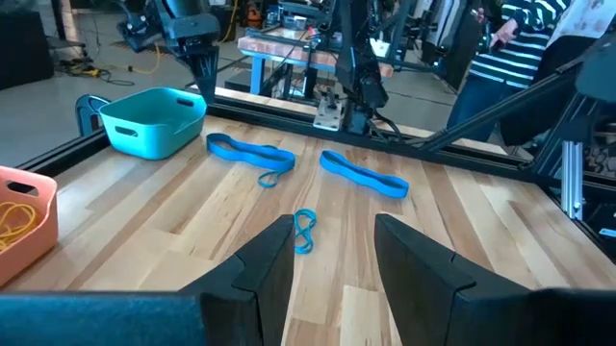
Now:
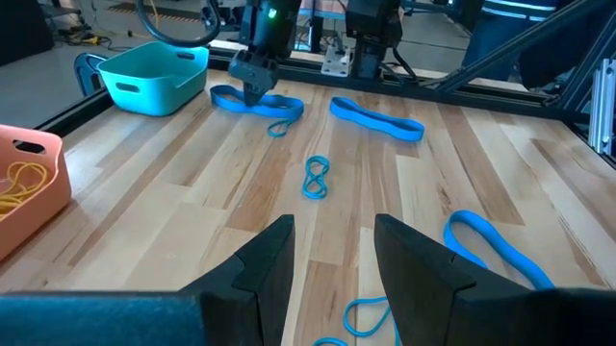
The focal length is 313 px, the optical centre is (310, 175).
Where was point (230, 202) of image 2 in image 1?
[217, 252]
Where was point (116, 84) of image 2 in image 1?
[116, 127]
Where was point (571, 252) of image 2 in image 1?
hidden
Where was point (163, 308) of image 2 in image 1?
on the gripper
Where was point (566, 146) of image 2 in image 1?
[541, 209]
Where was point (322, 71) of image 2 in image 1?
[314, 124]
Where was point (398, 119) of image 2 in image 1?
[385, 176]
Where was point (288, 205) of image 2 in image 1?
hidden
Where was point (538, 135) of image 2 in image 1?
[515, 197]
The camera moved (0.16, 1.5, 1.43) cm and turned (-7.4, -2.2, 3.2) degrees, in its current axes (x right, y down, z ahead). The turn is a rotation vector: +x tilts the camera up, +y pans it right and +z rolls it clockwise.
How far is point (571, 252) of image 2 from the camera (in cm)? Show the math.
Match in image 1: hidden, so can't triangulate
Depth by eye ~ 30.2 cm
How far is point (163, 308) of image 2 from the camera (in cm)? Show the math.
Match in image 1: it moves with the camera, so can't triangulate
Depth by eye ~ 3.5 cm
